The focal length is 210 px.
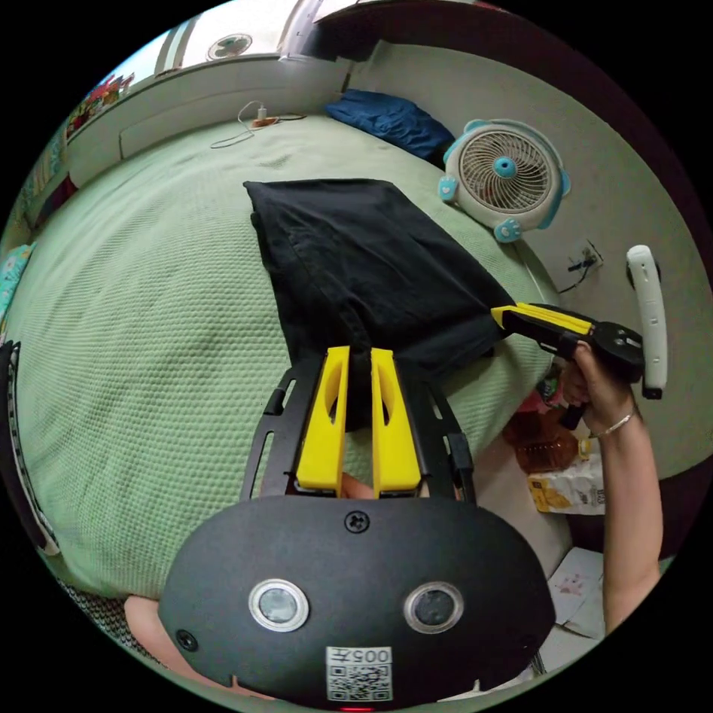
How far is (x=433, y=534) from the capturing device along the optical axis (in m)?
0.041

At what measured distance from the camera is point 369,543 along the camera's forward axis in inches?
1.61

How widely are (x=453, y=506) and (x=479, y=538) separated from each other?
0.042 ft

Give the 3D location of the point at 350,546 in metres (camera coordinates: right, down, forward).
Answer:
(-0.002, 0.048, 0.040)

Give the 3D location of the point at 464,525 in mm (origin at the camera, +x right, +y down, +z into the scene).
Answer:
(30, 47, 42)

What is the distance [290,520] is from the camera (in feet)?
0.148

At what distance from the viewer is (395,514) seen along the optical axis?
0.047m

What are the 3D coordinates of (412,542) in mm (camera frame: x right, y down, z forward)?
(14, 48, 40)

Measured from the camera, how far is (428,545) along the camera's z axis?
0.039m

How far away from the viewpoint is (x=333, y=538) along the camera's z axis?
42 mm

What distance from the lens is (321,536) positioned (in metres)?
0.042

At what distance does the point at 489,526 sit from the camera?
0.135ft

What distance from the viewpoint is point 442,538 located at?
0.131 ft
